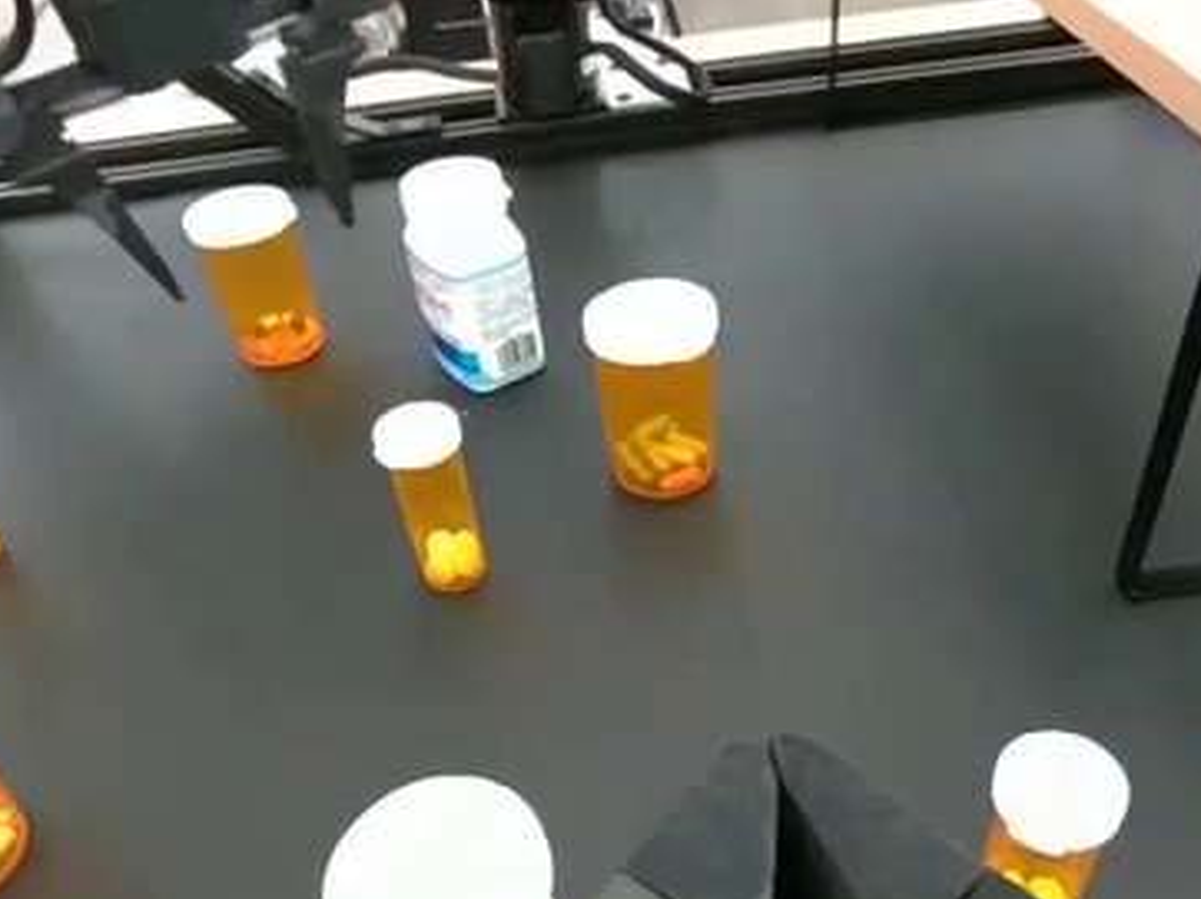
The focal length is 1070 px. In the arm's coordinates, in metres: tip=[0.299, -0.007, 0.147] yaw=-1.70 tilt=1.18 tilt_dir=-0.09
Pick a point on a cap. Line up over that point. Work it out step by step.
Cap: pixel (436, 880)
Where the gripper would land: below the image
Gap right in the image ~ -0.065 m
Gap up in the image ~ 0.052 m
Image right, in the arm's axes = (cos(yaw), sin(yaw)) = (cos(-1.70), sin(-1.70)) = (-0.129, -0.992)
Image up, in the arm's axes = (-sin(yaw), cos(yaw)) = (0.992, -0.129)
Move = gap right * image right + gap up * image up = -0.065 * (-0.129, -0.992) + 0.052 * (0.992, -0.129) = (0.060, 0.058) m
New position = tip + move = (0.299, -0.007) + (0.060, 0.058) = (0.359, 0.051) m
Distance to move = sqrt(0.060**2 + 0.058**2) = 0.083 m
Lined up to begin with (within 0.02 m)? 0.083 >= 0.02, so no
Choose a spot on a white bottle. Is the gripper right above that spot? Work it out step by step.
White bottle: pixel (466, 243)
Where the gripper would land: below the image
Gap right in the image ~ -0.094 m
Gap up in the image ~ 0.329 m
Image right, in the arm's axes = (cos(yaw), sin(yaw)) = (cos(-1.70), sin(-1.70)) = (-0.129, -0.992)
Image up, in the arm's axes = (-sin(yaw), cos(yaw)) = (0.992, -0.129)
Move = gap right * image right + gap up * image up = -0.094 * (-0.129, -0.992) + 0.329 * (0.992, -0.129) = (0.338, 0.051) m
New position = tip + move = (0.299, -0.007) + (0.338, 0.051) = (0.637, 0.044) m
Distance to move = sqrt(0.338**2 + 0.051**2) = 0.342 m
Lined up (within 0.02 m)? 0.342 >= 0.02, so no
